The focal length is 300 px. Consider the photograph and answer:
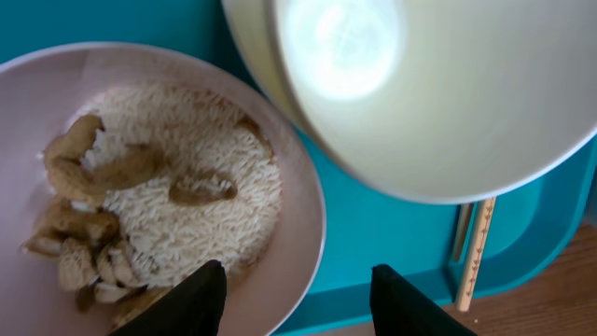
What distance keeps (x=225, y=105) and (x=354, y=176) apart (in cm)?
8.2

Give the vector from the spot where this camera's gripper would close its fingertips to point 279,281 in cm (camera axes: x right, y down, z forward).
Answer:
(-0.7, 1.3, 3.1)

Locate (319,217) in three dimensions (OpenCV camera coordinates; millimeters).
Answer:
(7, 17, 108)

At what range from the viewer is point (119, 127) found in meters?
0.116

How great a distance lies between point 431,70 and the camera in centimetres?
11.1

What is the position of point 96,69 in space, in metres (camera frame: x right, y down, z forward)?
(-0.066, -0.032, 0.098)

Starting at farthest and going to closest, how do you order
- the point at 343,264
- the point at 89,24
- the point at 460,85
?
the point at 343,264 > the point at 89,24 > the point at 460,85

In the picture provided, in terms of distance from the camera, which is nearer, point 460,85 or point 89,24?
point 460,85

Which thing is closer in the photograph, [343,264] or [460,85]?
[460,85]

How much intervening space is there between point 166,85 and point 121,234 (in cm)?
6.3

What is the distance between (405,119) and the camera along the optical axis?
102mm

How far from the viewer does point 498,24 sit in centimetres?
8.8

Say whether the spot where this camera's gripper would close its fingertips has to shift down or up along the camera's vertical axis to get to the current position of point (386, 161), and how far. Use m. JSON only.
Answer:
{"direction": "up", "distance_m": 0.035}

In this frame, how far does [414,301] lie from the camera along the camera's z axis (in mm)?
68

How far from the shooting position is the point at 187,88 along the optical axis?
4.67 inches

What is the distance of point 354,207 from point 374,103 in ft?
0.195

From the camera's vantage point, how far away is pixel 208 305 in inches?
3.13

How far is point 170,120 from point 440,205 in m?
0.146

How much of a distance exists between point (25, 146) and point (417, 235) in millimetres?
186

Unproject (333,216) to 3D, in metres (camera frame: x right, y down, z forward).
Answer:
(0.018, 0.025, 0.161)

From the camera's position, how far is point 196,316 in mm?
71

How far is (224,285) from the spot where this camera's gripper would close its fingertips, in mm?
24

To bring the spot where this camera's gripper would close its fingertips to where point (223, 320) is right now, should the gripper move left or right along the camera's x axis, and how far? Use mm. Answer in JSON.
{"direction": "left", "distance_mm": 32}

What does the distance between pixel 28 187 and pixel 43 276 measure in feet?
0.112

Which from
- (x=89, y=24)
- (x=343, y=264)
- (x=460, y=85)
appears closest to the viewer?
(x=460, y=85)

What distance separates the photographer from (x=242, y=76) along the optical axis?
0.130 metres
